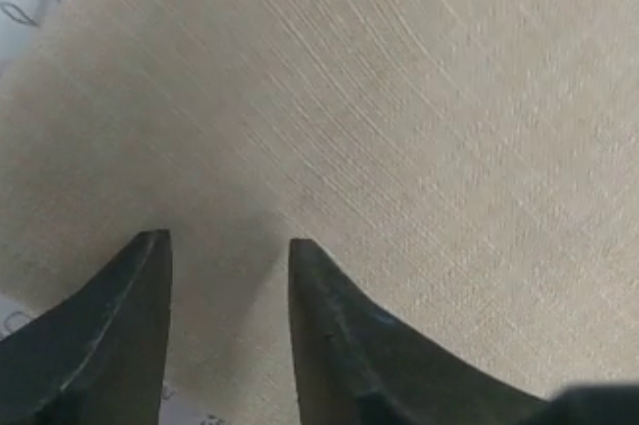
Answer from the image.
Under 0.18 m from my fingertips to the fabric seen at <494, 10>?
yes
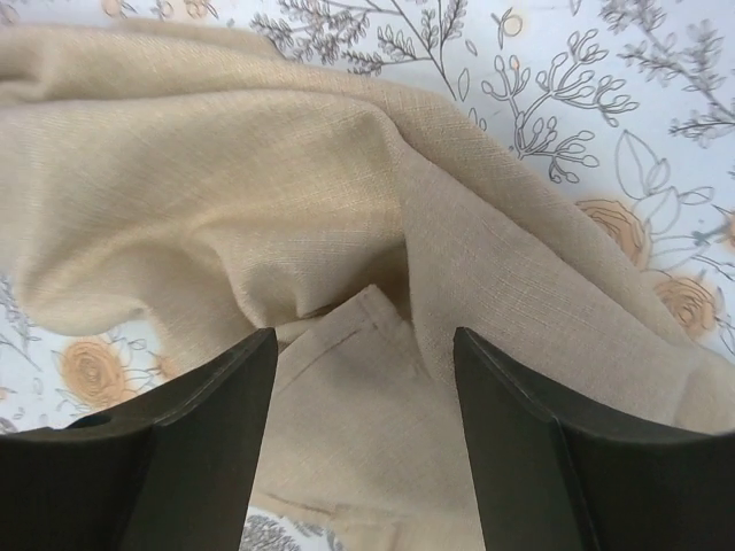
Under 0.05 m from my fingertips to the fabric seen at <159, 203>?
no
